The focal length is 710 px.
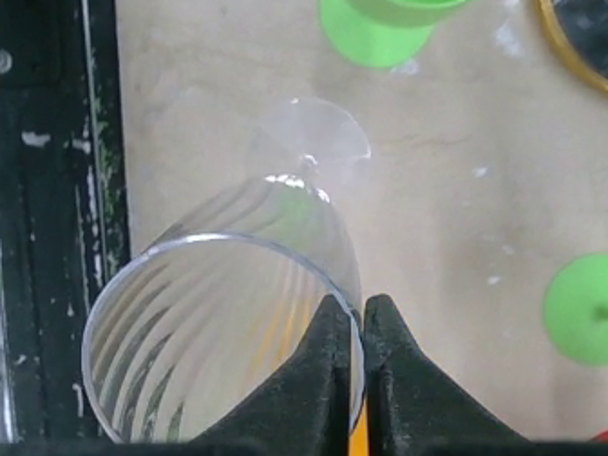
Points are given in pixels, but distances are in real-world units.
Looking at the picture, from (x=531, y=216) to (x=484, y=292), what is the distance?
5.9 cm

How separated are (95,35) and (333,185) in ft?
0.574

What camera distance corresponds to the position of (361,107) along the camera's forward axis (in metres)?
0.456

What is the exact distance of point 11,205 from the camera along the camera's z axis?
450 millimetres

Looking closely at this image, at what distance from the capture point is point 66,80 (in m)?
0.449

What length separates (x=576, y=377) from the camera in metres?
0.465

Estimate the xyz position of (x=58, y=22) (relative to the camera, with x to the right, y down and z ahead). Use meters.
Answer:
(-0.149, -0.126, 0.446)

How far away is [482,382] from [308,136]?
198mm

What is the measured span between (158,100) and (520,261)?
0.256 m

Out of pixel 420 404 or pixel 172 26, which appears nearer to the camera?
pixel 420 404

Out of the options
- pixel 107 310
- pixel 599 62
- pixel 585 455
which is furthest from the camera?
pixel 599 62

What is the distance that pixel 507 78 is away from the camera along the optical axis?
0.457 m

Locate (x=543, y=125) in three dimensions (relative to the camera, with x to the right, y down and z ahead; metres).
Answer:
(0.159, -0.068, 0.458)

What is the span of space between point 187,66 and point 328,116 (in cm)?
9.4

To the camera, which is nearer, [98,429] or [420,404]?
[420,404]

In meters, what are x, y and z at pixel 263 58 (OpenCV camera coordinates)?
(-0.025, -0.108, 0.455)

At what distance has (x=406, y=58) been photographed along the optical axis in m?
0.455

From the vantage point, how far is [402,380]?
9.4 centimetres

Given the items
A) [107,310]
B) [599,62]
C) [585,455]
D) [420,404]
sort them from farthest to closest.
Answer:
[599,62] → [107,310] → [420,404] → [585,455]

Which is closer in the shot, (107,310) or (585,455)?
(585,455)

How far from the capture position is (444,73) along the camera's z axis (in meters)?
0.456

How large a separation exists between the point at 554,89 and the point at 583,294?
0.137 meters

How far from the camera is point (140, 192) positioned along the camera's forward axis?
457 millimetres
